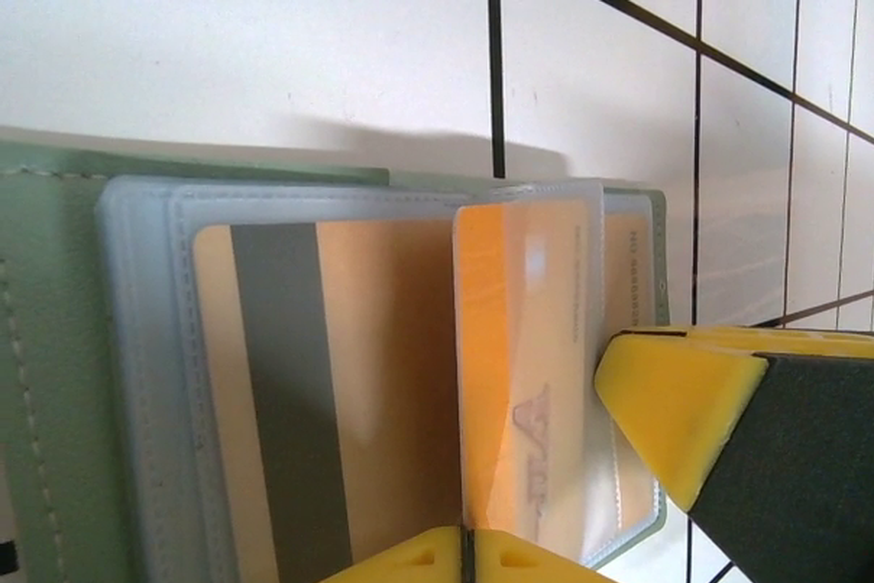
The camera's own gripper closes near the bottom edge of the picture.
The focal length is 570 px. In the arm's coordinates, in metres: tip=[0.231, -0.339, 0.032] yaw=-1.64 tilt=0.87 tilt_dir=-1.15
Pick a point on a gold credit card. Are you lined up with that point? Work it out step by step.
Gold credit card: pixel (528, 376)
Going straight down, the gripper lands at: (407, 532)
Error right in the picture ≈ 0.018 m
Error up in the picture ≈ 0.028 m
Picture right, in the arm's axes = (cos(yaw), sin(yaw)) = (cos(-1.64), sin(-1.64)) = (-0.069, -0.998)
Picture up, in the arm's axes = (-sin(yaw), cos(yaw)) = (0.998, -0.069)
Move = error right · picture right + error up · picture up = 0.018 · (-0.069, -0.998) + 0.028 · (0.998, -0.069) = (0.027, -0.020) m
Goal = tip + move = (0.231, -0.339) + (0.027, -0.020) = (0.258, -0.359) m
Length of the move = √(0.027² + (-0.020)²) = 0.034 m
Lined up (within 0.02 m)? 0.034 ≥ 0.02, so no
